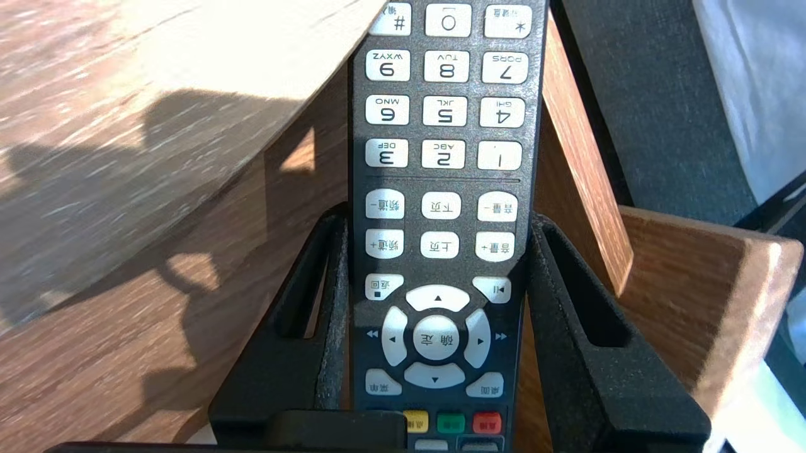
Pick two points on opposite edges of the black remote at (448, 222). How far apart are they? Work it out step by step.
Actual span ≈ 4.0 cm
Opposite edges: (351, 216), (528, 228)
Span in pixels = √((528 − 351)² + (228 − 216)²) = 177 px
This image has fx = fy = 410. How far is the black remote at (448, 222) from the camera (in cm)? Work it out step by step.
Distance from the camera = focal length × actual span ÷ span in pixels = 410 × 4.0 ÷ 177 = 9.3 cm
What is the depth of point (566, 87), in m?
0.135
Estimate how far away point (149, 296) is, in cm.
16.7
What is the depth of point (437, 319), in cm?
9.7
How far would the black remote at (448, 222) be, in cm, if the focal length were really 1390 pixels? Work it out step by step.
Distance from the camera = focal length × actual span ÷ span in pixels = 1390 × 4.0 ÷ 177 = 31.4 cm
